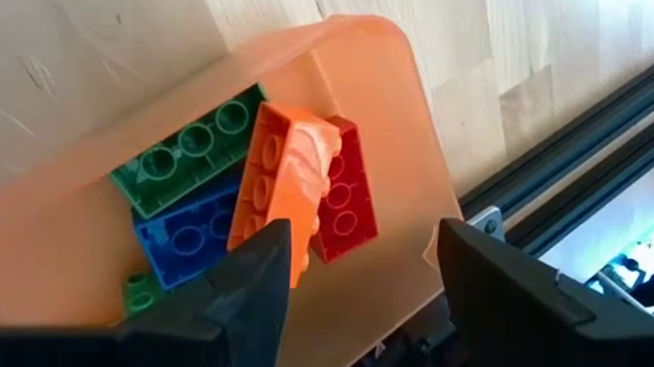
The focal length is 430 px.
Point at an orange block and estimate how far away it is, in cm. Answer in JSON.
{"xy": [295, 145], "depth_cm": 14.5}
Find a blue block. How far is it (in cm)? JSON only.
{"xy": [182, 236], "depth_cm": 17.1}
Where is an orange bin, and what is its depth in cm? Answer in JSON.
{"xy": [24, 263], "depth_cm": 16.7}
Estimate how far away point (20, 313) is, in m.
0.172
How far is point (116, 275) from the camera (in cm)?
18.5
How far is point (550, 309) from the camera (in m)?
0.067
